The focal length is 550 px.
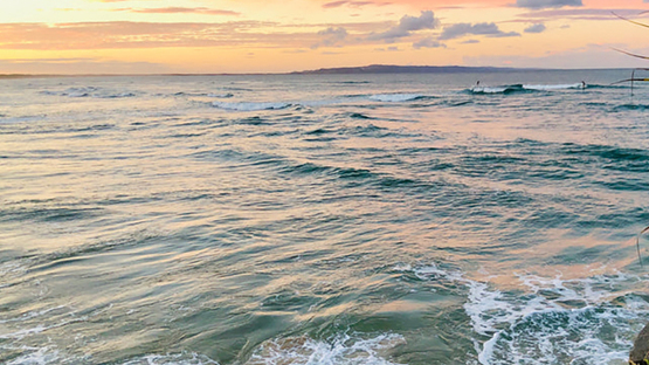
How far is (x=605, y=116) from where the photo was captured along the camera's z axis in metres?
32.6

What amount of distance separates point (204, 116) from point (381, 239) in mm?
32375

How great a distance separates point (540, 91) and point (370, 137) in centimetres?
4150

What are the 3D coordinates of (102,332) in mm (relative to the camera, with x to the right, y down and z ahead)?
(-2542, 1721, 6649)

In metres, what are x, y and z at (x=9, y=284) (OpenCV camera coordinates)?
(-4.41, 1.43, 8.21)

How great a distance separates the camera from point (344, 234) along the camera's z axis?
412 inches

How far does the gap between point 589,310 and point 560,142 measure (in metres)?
16.7

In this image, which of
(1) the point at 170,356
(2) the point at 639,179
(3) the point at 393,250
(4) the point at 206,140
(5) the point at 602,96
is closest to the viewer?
(1) the point at 170,356

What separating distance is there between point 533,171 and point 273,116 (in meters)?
26.4

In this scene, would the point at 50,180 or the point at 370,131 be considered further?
the point at 370,131

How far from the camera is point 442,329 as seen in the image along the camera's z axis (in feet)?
21.1

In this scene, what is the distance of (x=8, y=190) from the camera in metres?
14.8

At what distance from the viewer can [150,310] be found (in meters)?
7.20

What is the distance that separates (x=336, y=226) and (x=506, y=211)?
3.84m

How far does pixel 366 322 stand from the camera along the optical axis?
22.0 feet

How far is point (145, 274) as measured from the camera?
8.45 m

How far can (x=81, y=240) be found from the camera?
10.2 m

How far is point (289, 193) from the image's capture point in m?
14.2

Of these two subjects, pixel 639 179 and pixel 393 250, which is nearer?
pixel 393 250

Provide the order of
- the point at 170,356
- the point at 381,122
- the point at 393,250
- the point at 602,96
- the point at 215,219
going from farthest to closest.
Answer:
the point at 602,96 > the point at 381,122 > the point at 215,219 > the point at 393,250 > the point at 170,356

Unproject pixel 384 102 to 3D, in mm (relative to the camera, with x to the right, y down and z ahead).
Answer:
(6151, -8230, 55356)

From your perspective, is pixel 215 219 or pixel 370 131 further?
pixel 370 131

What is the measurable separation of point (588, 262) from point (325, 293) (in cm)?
432
